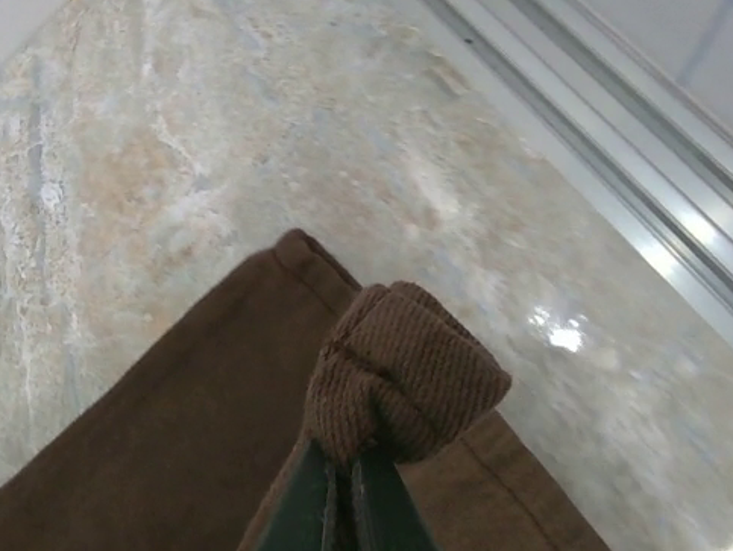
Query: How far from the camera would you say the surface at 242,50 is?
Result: ~28.2 cm.
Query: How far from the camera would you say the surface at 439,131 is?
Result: ~25.1 cm.
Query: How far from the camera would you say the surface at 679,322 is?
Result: ~21.9 cm.
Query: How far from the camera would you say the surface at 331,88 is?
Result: ~26.7 cm.
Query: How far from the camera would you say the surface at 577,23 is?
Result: ~27.5 cm.
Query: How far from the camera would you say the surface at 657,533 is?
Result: ~21.1 cm.
